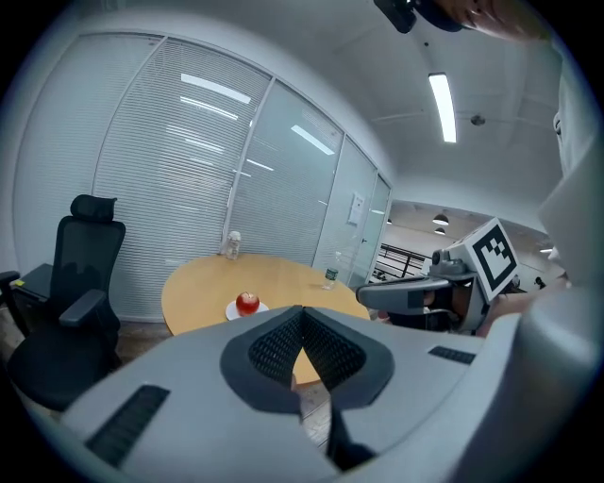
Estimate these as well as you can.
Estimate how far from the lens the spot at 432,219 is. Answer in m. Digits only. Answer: 3.96
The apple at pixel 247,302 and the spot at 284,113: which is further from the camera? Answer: spot at 284,113
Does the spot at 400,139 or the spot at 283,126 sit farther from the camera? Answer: spot at 400,139
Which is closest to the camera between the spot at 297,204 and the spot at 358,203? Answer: spot at 297,204
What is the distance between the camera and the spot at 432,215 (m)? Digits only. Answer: 3.94
